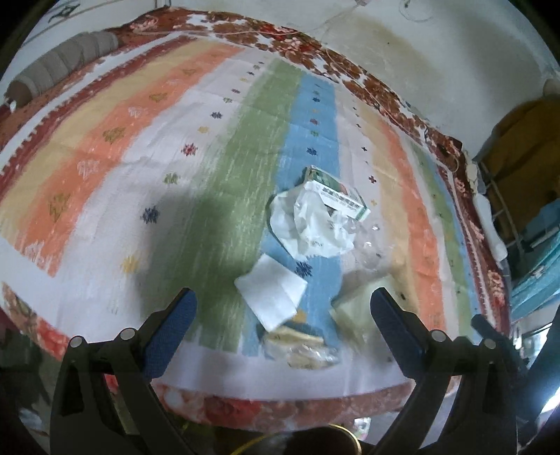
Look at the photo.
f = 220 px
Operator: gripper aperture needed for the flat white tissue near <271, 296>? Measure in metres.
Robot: Approximately 0.068 m
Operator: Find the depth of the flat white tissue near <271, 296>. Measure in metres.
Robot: Approximately 0.220 m
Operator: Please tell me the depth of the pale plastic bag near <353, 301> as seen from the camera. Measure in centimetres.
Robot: Approximately 23.4 cm
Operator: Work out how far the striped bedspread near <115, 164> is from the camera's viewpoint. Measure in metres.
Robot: Approximately 0.210 m
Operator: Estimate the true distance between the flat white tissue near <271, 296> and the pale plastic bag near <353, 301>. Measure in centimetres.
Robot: Approximately 9.7 cm
